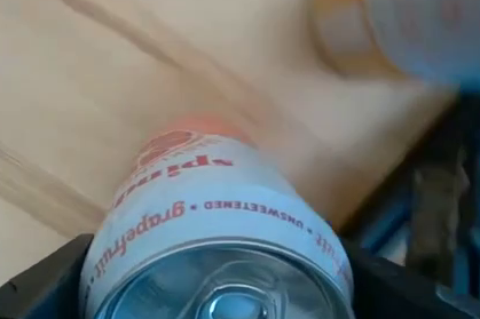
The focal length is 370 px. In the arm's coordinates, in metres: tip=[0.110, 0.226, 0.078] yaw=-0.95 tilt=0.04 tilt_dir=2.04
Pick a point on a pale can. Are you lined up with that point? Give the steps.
Pale can: pixel (220, 292)
Spot straight below the gripper: (221, 252)
Gap right in the image ≈ -0.001 m
Gap up in the image ≈ 0.007 m, after correcting for the viewing angle (in raw pixels, the point is below the landing spot)
Image right, in the arm's axes = (cos(yaw), sin(yaw)) = (cos(-0.95), sin(-0.95)) = (0.582, -0.813)
Image up, in the arm's axes = (-sin(yaw), cos(yaw)) = (0.813, 0.582)
Move = gap right × image right + gap up × image up = -0.001 × (0.582, -0.813) + 0.007 × (0.813, 0.582) = (0.005, 0.005) m
New position = tip + move = (0.110, 0.226) + (0.005, 0.005) = (0.115, 0.231) m
Length of the move = √(0.005² + 0.005²) = 0.007 m
Lined up (within 0.02 m)? 0.007 < 0.02, so yes
